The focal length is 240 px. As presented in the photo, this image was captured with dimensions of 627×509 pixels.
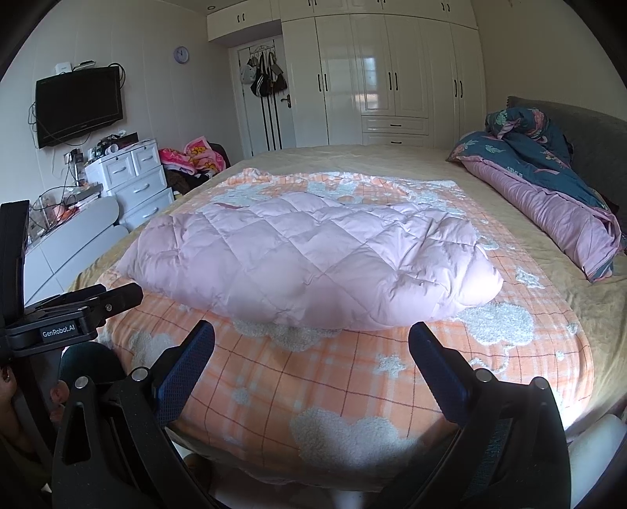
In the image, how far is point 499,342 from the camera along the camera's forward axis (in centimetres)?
22.7

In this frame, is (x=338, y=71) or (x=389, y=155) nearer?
(x=389, y=155)

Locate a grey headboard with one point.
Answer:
(580, 125)

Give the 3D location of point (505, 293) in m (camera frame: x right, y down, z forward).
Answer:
(0.319, 0.059, 0.297)

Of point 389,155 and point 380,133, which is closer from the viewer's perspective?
point 389,155

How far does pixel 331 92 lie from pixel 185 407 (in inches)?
115.83

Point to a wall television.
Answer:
(78, 104)

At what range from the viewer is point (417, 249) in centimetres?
29.6

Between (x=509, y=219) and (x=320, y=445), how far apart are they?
747mm

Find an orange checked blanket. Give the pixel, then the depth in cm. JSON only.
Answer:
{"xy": [325, 376], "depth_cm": 24.9}

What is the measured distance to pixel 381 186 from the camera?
0.79 m

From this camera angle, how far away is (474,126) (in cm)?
207.5

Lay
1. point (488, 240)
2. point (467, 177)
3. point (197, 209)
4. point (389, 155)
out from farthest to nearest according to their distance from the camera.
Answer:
point (389, 155), point (467, 177), point (197, 209), point (488, 240)

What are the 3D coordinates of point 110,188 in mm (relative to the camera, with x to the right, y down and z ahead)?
(-1265, -429, 1066)

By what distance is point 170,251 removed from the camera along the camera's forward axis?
34.1 centimetres

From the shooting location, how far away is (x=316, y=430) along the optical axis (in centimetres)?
20.2

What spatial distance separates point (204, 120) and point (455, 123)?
301.7 centimetres

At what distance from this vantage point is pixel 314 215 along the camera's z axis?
0.38 meters

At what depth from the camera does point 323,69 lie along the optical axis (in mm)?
2123

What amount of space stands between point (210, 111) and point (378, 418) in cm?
332.6
